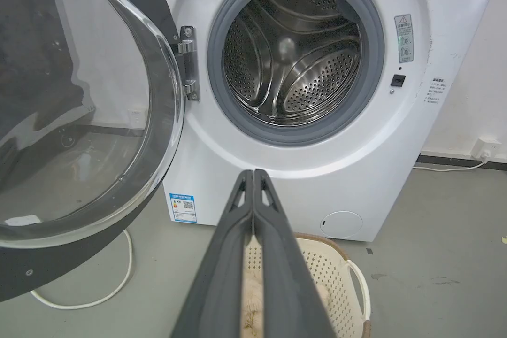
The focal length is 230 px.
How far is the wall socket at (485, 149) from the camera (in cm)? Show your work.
Actual size ≈ 10.7 cm
Endpoints: (475, 144), (496, 154)
Apparent size = sqrt((496 - 475)^2 + (154 - 144)^2) = 23 px
Depth = focal length * actual size / apparent size = 230 * 10.7 / 23 = 107.0 cm
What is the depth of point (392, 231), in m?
0.755
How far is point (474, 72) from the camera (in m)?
0.882
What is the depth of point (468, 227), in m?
0.779
